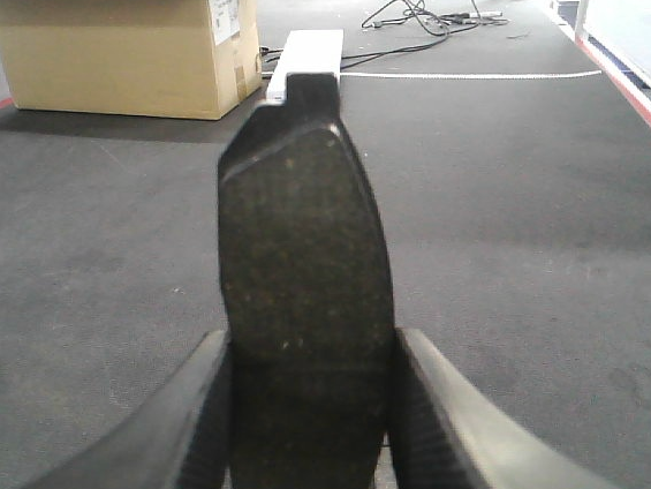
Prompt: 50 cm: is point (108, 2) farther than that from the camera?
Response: yes

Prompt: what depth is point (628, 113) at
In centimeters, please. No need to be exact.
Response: 103

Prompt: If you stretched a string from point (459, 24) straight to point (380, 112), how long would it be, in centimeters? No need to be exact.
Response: 90

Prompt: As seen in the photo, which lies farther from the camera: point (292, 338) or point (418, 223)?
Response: point (418, 223)

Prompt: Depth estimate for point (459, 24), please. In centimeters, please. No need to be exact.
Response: 182

